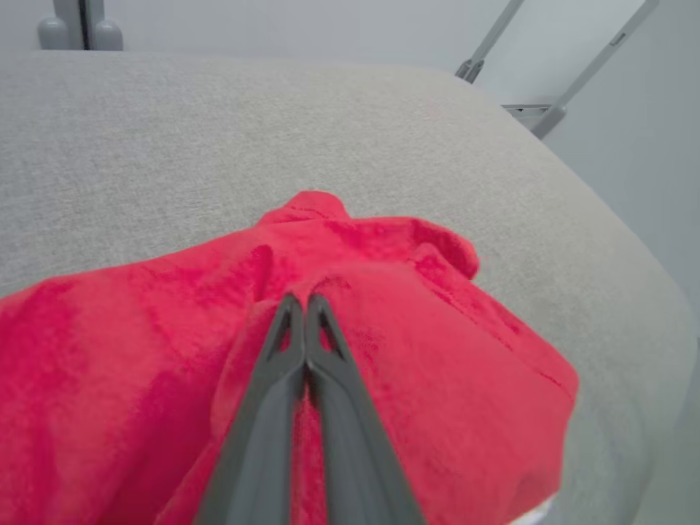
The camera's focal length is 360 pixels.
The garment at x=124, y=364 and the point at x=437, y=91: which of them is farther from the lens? The point at x=437, y=91
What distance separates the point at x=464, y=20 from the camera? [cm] About 94.1 centimetres
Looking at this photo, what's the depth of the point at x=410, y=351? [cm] About 11.7 centimetres
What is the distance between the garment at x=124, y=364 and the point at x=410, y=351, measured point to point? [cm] About 9.9 centimetres
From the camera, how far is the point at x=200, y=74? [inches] About 11.2 inches
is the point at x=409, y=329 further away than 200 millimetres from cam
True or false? False
